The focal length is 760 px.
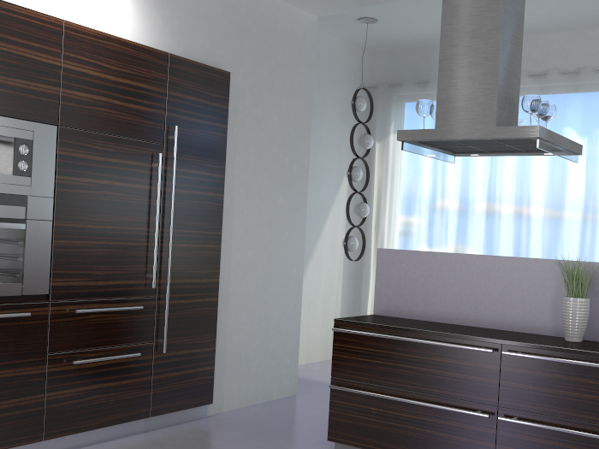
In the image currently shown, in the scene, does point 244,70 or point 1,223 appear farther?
point 244,70

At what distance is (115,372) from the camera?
479 centimetres

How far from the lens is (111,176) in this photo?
15.5 ft

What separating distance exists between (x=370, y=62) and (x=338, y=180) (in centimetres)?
148

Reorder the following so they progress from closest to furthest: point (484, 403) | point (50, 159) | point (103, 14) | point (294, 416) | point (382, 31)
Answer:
point (484, 403) → point (50, 159) → point (103, 14) → point (294, 416) → point (382, 31)

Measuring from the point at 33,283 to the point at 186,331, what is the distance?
126cm

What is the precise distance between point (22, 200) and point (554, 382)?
3007mm

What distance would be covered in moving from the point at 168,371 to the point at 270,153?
1905mm

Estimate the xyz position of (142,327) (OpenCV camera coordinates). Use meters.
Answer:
(-1.01, 0.67, 4.95)

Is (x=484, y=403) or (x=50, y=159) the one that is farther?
(x=50, y=159)

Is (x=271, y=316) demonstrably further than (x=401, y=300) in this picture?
Yes

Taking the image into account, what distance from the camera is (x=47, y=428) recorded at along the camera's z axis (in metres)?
4.41

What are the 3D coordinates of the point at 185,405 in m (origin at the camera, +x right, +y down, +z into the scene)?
(-0.79, 1.26, 5.28)

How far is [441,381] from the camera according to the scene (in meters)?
4.23

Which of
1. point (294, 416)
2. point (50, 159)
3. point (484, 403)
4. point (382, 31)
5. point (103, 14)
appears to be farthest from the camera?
point (382, 31)

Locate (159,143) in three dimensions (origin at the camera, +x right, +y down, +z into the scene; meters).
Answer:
(-0.91, -0.53, 5.02)

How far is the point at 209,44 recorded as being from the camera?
544 centimetres

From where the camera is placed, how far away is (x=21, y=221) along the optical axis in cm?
424

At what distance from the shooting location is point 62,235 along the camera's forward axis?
175 inches

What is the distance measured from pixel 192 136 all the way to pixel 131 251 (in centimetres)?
93

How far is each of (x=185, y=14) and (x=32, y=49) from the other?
1.28 metres

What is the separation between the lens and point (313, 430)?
5254 mm

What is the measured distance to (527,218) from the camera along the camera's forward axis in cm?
747
